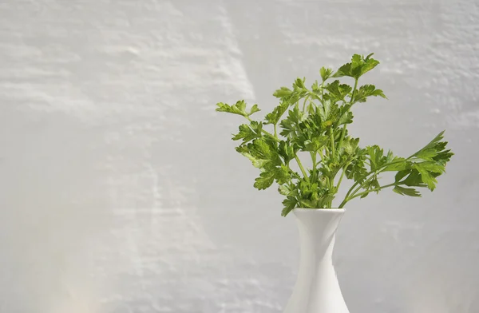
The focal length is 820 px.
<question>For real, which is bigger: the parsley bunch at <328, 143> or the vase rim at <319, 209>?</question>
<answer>parsley bunch</answer>
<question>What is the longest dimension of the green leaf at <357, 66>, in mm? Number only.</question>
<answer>33</answer>
